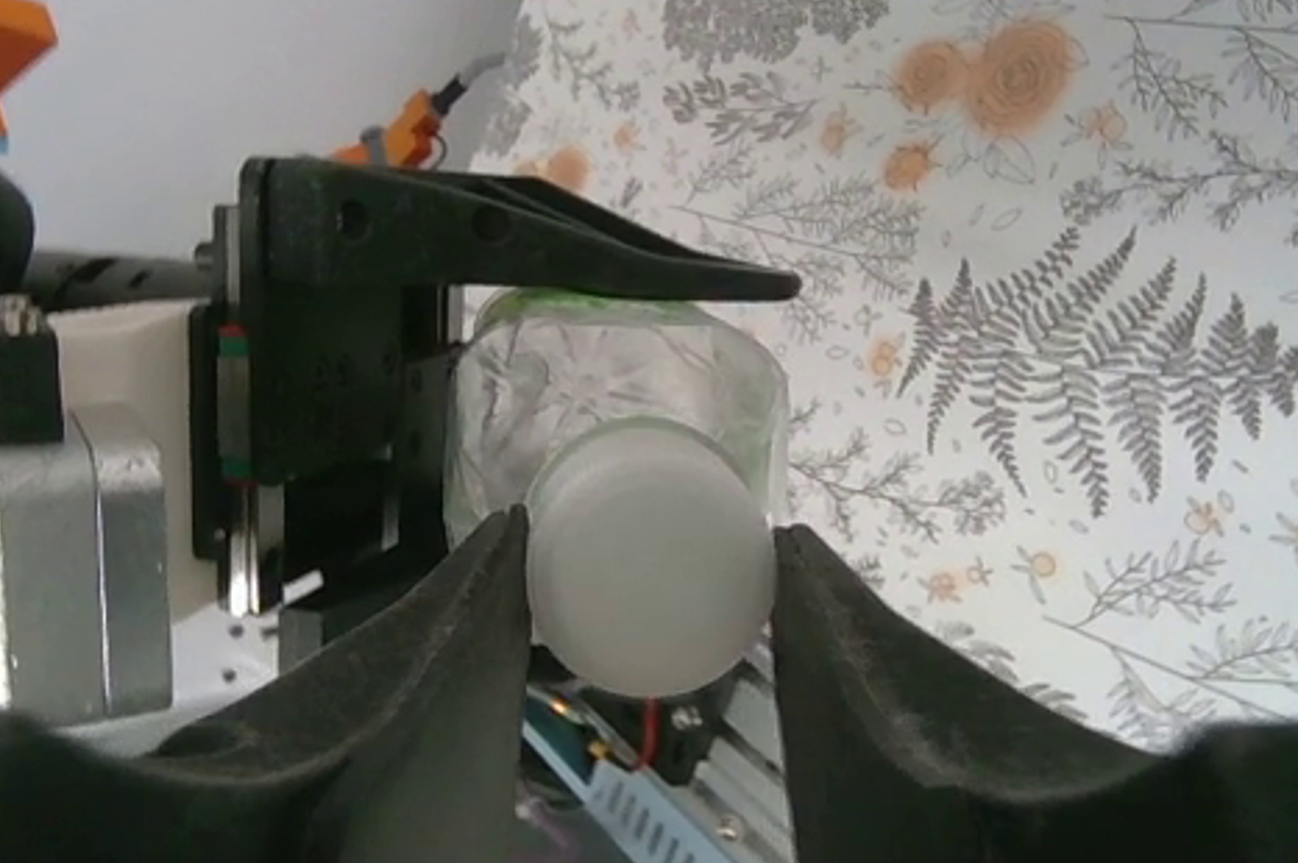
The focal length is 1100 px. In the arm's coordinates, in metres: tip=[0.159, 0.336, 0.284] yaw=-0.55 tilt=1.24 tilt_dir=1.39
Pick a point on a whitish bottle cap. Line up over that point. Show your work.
Whitish bottle cap: pixel (650, 535)
Where the gripper would land: (652, 540)
Offset right in the picture ≈ 0.004 m
Offset up in the picture ≈ 0.000 m
Picture right, in the arm's axes = (cos(yaw), sin(yaw)) = (cos(-0.55), sin(-0.55)) = (0.853, -0.523)
Picture up, in the arm's axes = (-sin(yaw), cos(yaw)) = (0.523, 0.853)
Move = offset right · picture right + offset up · picture up = 0.004 · (0.853, -0.523) + 0.000 · (0.523, 0.853) = (0.003, -0.002) m
Target = tip + move = (0.159, 0.336) + (0.003, -0.002) = (0.162, 0.334) m
Length of the move = √(0.003² + (-0.002)²) = 0.004 m
Already lined up (within 0.02 m)? 0.004 < 0.02, so yes
